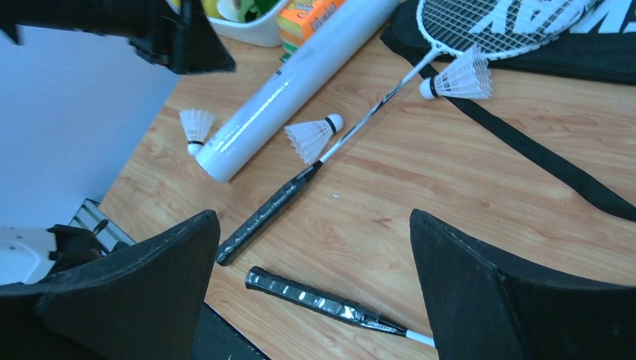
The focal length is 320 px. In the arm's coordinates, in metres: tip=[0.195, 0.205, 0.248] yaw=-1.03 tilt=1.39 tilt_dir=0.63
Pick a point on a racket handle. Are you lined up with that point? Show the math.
Racket handle: pixel (290, 190)
Going straight down, the gripper lands at: (411, 290)
Error right in the picture ≈ -0.138 m
Error up in the picture ≈ 0.134 m
Picture right, in the arm's axes = (cos(yaw), sin(yaw)) = (cos(-1.03), sin(-1.03)) = (0.515, -0.857)
Picture up, in the arm's axes = (-sin(yaw), cos(yaw)) = (0.857, 0.515)
Move = error right × picture right + error up × picture up = -0.138 × (0.515, -0.857) + 0.134 × (0.857, 0.515) = (0.044, 0.187) m
Goal = tip + move = (0.195, 0.205) + (0.044, 0.187) = (0.239, 0.392) m
Distance to move = √(0.044² + 0.187²) = 0.192 m
Lined up (within 0.02 m)? 0.192 ≥ 0.02, so no
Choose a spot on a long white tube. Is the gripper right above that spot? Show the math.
Long white tube: pixel (352, 25)
Going straight down, the gripper lands at: (411, 290)
Error right in the picture ≈ -0.025 m
Error up in the picture ≈ 0.367 m
Picture right, in the arm's axes = (cos(yaw), sin(yaw)) = (cos(-1.03), sin(-1.03)) = (0.515, -0.857)
Picture up, in the arm's axes = (-sin(yaw), cos(yaw)) = (0.857, 0.515)
Move = error right × picture right + error up × picture up = -0.025 × (0.515, -0.857) + 0.367 × (0.857, 0.515) = (0.302, 0.210) m
Goal = tip + move = (0.195, 0.205) + (0.302, 0.210) = (0.497, 0.415) m
Distance to move = √(0.302² + 0.210²) = 0.368 m
Lined up (within 0.02 m)? 0.368 ≥ 0.02, so no
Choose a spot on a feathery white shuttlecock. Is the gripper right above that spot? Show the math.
Feathery white shuttlecock: pixel (310, 134)
Going straight down, the gripper lands at: (411, 290)
Error right in the picture ≈ -0.098 m
Error up in the picture ≈ 0.201 m
Picture right, in the arm's axes = (cos(yaw), sin(yaw)) = (cos(-1.03), sin(-1.03)) = (0.515, -0.857)
Picture up, in the arm's axes = (-sin(yaw), cos(yaw)) = (0.857, 0.515)
Move = error right × picture right + error up × picture up = -0.098 × (0.515, -0.857) + 0.201 × (0.857, 0.515) = (0.122, 0.188) m
Goal = tip + move = (0.195, 0.205) + (0.122, 0.188) = (0.317, 0.393) m
Distance to move = √(0.122² + 0.188²) = 0.224 m
Lined up (within 0.02 m)? 0.224 ≥ 0.02, so no
